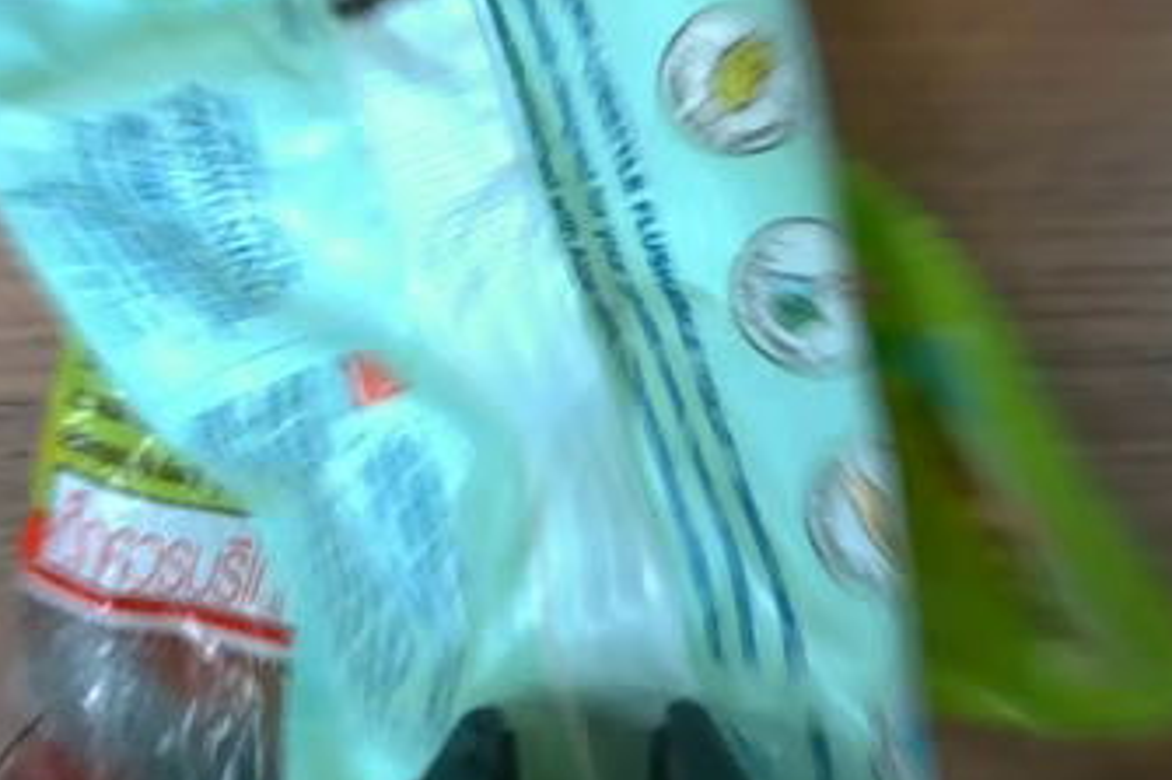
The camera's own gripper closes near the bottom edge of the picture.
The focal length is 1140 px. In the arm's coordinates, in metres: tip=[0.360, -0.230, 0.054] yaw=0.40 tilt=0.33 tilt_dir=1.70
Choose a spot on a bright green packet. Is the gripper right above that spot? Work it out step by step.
Bright green packet: pixel (1065, 655)
Where the gripper would land: (569, 713)
Offset right in the image ≈ 0.070 m
Offset up in the image ≈ -0.013 m (measured in the arm's xy plane; from this camera angle, the point appears above the landing spot)
Image right, in the arm's axes = (cos(yaw), sin(yaw)) = (cos(0.40), sin(0.40)) = (0.921, 0.389)
Image up, in the arm's axes = (-sin(yaw), cos(yaw)) = (-0.389, 0.921)
Move = offset right × image right + offset up × image up = 0.070 × (0.921, 0.389) + (-0.013) × (-0.389, 0.921) = (0.070, 0.015) m
Goal = tip + move = (0.360, -0.230) + (0.070, 0.015) = (0.430, -0.215) m
Length of the move = √(0.070² + 0.015²) = 0.072 m
Lined up (within 0.02 m)? 0.072 ≥ 0.02, so no
